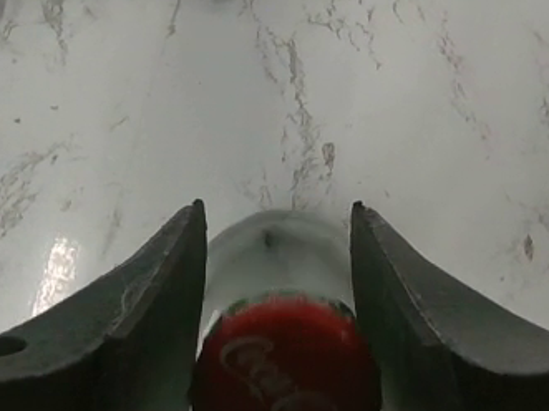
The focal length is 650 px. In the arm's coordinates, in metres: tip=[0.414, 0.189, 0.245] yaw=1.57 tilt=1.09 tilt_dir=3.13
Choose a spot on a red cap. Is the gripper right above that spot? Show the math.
Red cap: at (286, 393)
Spot straight below the gripper: (272, 258)
Error right in the picture: about 0.000 m
Error up in the picture: about -0.029 m
Picture right, in the arm's axes = (cos(yaw), sin(yaw)) = (cos(1.57), sin(1.57)) = (0.001, 1.000)
Picture up, in the arm's axes = (-sin(yaw), cos(yaw)) = (-1.000, 0.001)
Move = error right * picture right + error up * picture up = 0.000 * (0.001, 1.000) + (-0.029) * (-1.000, 0.001) = (0.029, 0.000) m
Goal = tip + move = (0.414, 0.189) + (0.029, 0.000) = (0.443, 0.189) m
Distance to move = sqrt(0.029^2 + 0.000^2) = 0.029 m
Lined up (within 0.02 m)? 0.029 >= 0.02, so no
